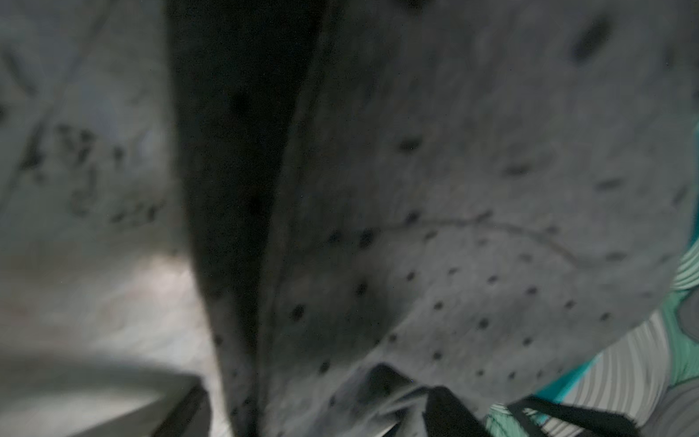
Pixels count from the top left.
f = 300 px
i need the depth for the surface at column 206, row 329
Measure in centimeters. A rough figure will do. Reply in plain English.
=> 7 centimeters, roughly.
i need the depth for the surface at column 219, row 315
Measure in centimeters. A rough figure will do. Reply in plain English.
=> 7 centimeters, roughly.
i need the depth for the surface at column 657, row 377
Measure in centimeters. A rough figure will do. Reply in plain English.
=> 52 centimeters, roughly.
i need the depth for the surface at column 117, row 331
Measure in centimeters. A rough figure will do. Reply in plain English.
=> 6 centimeters, roughly.
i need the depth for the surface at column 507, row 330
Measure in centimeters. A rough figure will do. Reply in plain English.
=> 12 centimeters, roughly.
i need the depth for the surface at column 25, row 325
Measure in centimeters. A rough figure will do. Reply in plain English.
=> 5 centimeters, roughly.
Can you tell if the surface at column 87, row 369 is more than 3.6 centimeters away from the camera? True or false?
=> True
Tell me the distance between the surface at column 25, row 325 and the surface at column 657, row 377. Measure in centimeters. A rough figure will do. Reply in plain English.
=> roughly 75 centimeters
